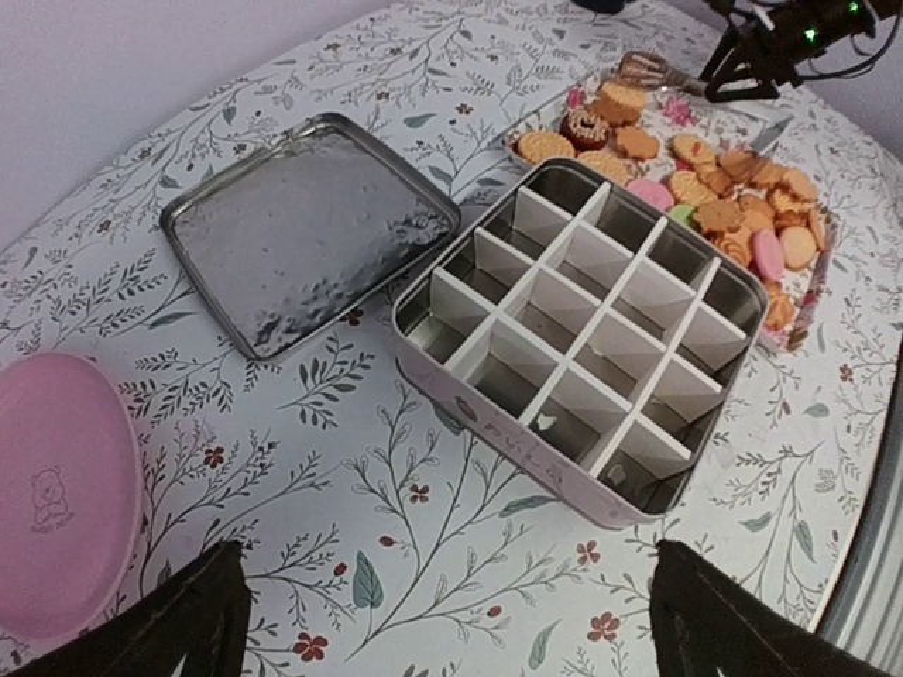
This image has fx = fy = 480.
(1) Is the target, the pink plate at [71, 478], left or right of where the fingers are?
Solution: left
(2) How far left or right, up or down, and forward or back must the fingertips move to reach the lid at [287, 239]? Use millimeters.
Solution: 119 millimetres left, 4 millimetres up, 270 millimetres forward
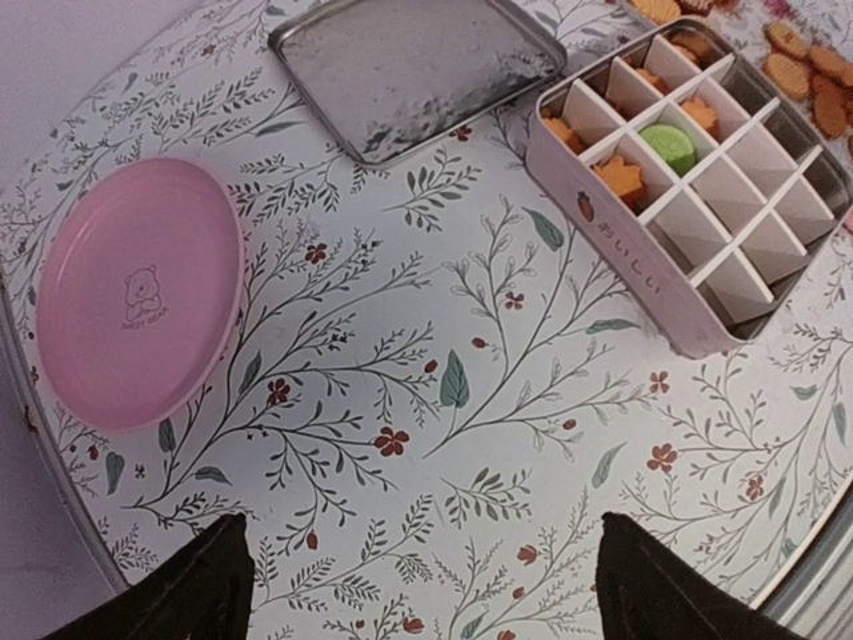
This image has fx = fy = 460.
(3) Is the target, the box at [717, 243], left or right of where the fingers are?
Solution: right
(4) How far left or right, up or down, and forward or back must the fingertips move to reach the green cookie? Use millimeters.
Solution: 149 millimetres right, 81 millimetres up, 202 millimetres forward
